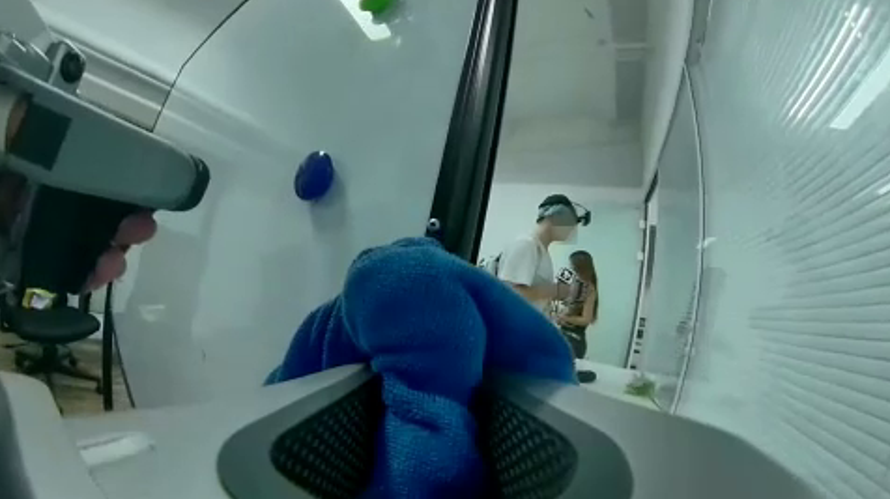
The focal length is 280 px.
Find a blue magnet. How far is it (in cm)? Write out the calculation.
Position in the image: (315, 176)
Edge pixels: (303, 199), (326, 154)
Span in pixels = sqrt((326 - 303)^2 + (199 - 154)^2) = 51 px
True span: about 2.7 cm
Distance from the camera = focal length * true span / span in pixels = 280 * 2.7 / 51 = 14.8 cm
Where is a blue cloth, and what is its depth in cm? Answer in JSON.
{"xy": [430, 322], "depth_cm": 8.0}
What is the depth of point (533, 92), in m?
2.427
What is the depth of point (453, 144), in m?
0.118
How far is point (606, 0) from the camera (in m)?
1.314
